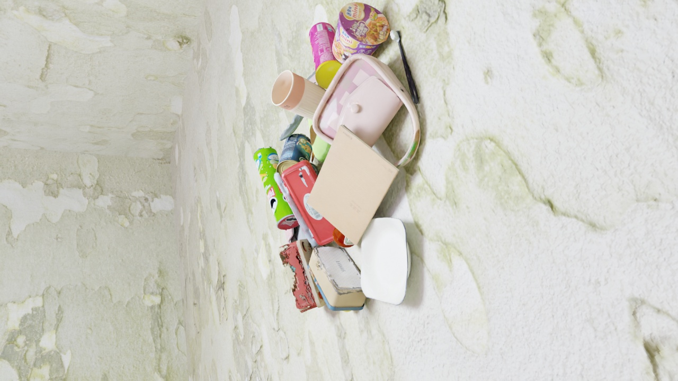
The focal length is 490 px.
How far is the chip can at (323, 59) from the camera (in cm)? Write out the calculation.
Opposite edges: (318, 22), (326, 88)
Real span across the view ≈ 15.7 cm
Span in pixels = √((326 - 318)² + (88 - 22)²) = 66 px
Depth = focal length · real span / span in pixels = 490 · 15.7 / 66 = 116.6 cm
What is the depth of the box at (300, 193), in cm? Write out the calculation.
Opposite edges: (291, 166), (332, 241)
Real span across the view ≈ 20.5 cm
Span in pixels = √((332 - 291)² + (241 - 166)²) = 85 px
Depth = focal length · real span / span in pixels = 490 · 20.5 / 85 = 118.2 cm
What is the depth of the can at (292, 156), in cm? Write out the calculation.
Opposite edges: (308, 137), (277, 171)
Real span across the view ≈ 11.9 cm
Span in pixels = √((308 - 277)² + (171 - 137)²) = 46 px
Depth = focal length · real span / span in pixels = 490 · 11.9 / 46 = 126.8 cm
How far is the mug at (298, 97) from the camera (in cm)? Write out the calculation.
Opposite edges: (273, 83), (318, 105)
Real span across the view ≈ 11.3 cm
Span in pixels = √((318 - 273)² + (105 - 83)²) = 50 px
Depth = focal length · real span / span in pixels = 490 · 11.3 / 50 = 110.7 cm
